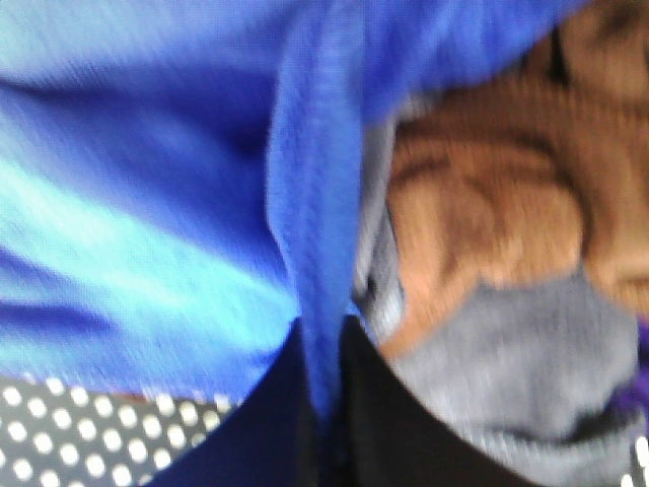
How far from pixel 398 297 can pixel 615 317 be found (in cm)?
6.5

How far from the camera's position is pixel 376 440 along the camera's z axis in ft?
0.227

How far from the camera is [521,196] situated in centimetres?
14.0

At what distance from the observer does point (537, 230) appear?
5.51 inches

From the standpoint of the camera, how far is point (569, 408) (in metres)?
0.155

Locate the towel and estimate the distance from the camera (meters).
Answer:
[153,183], 0.139 meters

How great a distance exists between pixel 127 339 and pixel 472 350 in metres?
0.110

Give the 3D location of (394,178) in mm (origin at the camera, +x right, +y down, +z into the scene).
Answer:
(22, -13, 150)

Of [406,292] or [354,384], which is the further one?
[406,292]

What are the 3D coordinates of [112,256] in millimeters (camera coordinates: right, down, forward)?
(-62, 10, 149)

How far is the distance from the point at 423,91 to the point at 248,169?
0.178ft

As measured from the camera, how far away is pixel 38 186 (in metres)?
0.136

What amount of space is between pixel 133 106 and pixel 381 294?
0.090 meters

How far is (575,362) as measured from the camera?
0.154m

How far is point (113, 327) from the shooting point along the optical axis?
16.0 centimetres

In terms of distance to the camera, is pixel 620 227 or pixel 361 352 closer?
pixel 361 352

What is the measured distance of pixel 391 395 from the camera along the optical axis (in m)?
0.083
